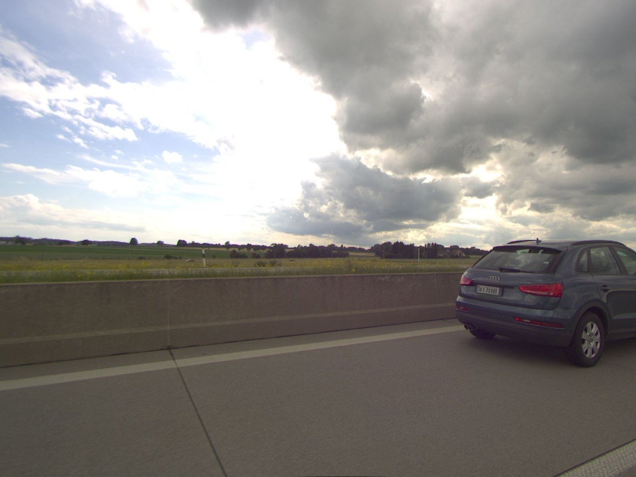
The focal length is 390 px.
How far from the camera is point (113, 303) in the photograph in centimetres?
533

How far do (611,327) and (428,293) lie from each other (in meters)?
3.33

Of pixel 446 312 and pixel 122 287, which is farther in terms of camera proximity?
pixel 122 287

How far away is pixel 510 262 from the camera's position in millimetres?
4337

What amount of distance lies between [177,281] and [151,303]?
16.7 inches

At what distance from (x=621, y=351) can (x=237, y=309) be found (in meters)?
5.56

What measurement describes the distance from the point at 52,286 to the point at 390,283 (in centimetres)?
419

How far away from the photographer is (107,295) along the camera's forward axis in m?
5.31

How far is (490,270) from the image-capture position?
4.60m

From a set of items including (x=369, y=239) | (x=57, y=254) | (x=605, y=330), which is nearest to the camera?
(x=369, y=239)

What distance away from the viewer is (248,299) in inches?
240

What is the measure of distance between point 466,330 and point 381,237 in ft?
4.13

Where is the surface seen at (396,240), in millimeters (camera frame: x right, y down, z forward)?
(874, 22, 4258)

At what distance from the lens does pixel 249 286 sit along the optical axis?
6140 mm

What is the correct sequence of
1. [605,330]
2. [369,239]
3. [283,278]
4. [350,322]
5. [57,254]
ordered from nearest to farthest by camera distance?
[350,322] → [369,239] → [605,330] → [283,278] → [57,254]

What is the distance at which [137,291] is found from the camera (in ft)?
17.9

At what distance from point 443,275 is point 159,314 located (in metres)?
3.87

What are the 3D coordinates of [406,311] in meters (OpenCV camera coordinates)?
(0.83, 0.64, 3.56)

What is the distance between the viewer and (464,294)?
12.1 feet

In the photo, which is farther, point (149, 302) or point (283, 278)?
point (283, 278)

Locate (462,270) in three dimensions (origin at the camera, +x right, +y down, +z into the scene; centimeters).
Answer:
(149, 32, 393)

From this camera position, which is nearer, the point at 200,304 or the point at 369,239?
the point at 369,239

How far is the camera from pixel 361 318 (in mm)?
3848
